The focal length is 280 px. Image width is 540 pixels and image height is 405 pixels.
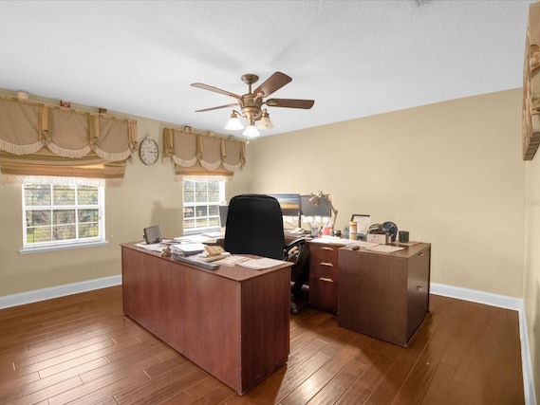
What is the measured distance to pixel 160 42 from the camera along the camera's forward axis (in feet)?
6.81

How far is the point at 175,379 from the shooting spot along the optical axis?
185 centimetres

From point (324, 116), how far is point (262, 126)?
5.69 ft

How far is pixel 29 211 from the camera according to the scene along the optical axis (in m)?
3.17

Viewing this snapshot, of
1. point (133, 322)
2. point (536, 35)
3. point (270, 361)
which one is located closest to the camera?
point (536, 35)

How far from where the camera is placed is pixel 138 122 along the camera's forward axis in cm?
395

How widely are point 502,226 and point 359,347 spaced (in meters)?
2.27

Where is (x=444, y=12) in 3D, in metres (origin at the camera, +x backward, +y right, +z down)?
(-1.84, 1.12, -1.22)

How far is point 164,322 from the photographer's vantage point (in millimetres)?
2261

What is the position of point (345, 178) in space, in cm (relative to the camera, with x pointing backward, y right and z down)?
(-436, 117, -37)

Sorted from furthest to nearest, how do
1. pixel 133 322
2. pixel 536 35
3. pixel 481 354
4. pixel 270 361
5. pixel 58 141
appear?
1. pixel 58 141
2. pixel 133 322
3. pixel 481 354
4. pixel 270 361
5. pixel 536 35

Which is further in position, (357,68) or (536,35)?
(357,68)

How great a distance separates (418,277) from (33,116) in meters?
4.34

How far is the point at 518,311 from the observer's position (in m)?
3.08

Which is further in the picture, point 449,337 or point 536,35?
point 449,337

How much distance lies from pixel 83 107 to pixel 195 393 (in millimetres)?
3568

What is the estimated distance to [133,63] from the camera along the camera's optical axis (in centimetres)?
239

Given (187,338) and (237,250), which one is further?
(237,250)

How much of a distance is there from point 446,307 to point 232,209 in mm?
2655

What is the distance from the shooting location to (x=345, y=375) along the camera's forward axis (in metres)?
1.95

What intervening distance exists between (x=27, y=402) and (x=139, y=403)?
680 millimetres

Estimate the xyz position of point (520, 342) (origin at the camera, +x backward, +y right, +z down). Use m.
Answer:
(-2.44, 2.11, 1.19)

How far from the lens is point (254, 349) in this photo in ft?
5.85
